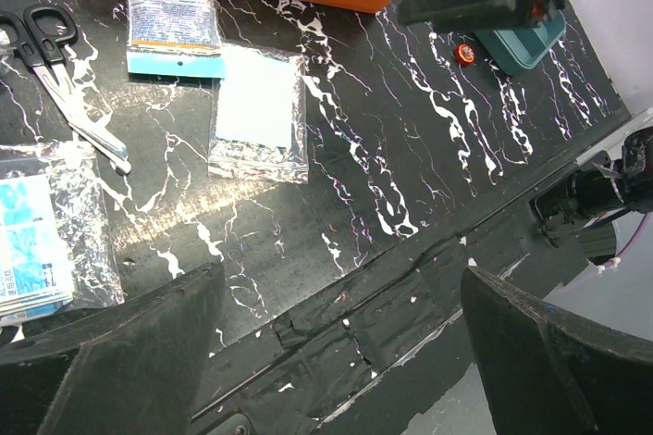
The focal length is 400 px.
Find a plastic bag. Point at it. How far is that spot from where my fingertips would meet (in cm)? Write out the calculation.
Where the fingertips would meet: at (340, 273), depth: about 14.9 cm
Plastic bag: at (257, 138), depth: about 36.2 cm
Ahead = object depth - fingertip depth = 36.2 - 14.9 = 21.3 cm
Right of the fingertips: about -7.9 cm
Down from the fingertips: about -9.7 cm
Total distance = sqrt(ahead^2 + right^2 + down^2) = sqrt(21.3^2 + (-7.9)^2 + (-9.7)^2) = 24.7 cm
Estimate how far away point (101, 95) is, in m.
0.314
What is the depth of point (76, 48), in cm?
31.3
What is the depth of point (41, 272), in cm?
26.5
